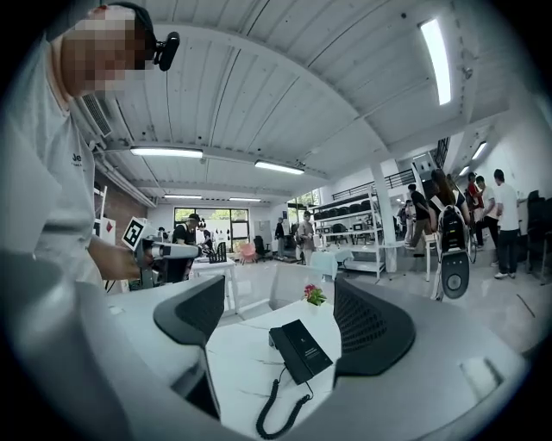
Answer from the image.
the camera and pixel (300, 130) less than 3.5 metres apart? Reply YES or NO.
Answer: YES
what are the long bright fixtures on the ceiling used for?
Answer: lighting up the room
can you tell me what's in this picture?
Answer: a fisheye view past a gripper's jaws shows a black desk phone on a white surface, a small plant with pink blooms behind it, a person holding a device on the left, and more people in the room beyond.
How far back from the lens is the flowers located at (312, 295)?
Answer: 0.54 metres
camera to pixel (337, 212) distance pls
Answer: 3.18 metres
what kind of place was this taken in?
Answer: it's a big, bright indoor workshop-like room with a white ribbed ceiling and several people around.
